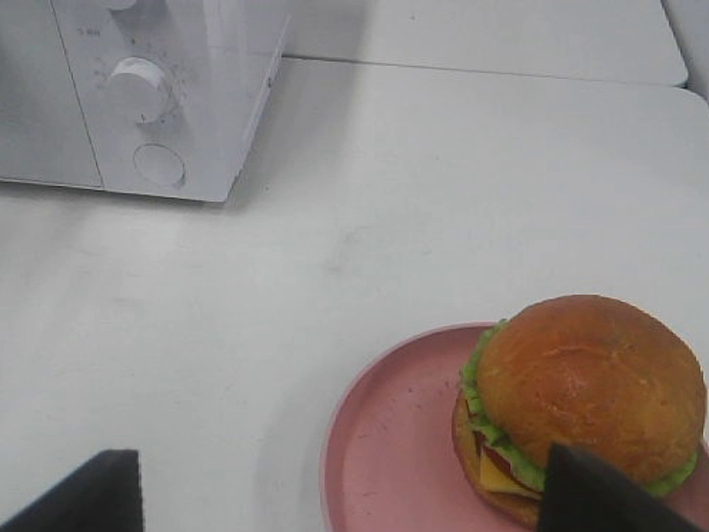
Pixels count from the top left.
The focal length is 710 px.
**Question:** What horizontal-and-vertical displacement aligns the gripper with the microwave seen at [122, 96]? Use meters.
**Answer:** left by 0.129; up by 0.040

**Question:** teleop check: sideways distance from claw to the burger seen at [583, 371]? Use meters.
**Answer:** right by 0.112

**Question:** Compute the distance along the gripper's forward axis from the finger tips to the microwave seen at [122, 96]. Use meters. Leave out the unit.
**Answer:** 0.372

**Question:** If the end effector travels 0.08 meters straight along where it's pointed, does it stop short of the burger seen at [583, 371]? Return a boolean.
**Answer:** True

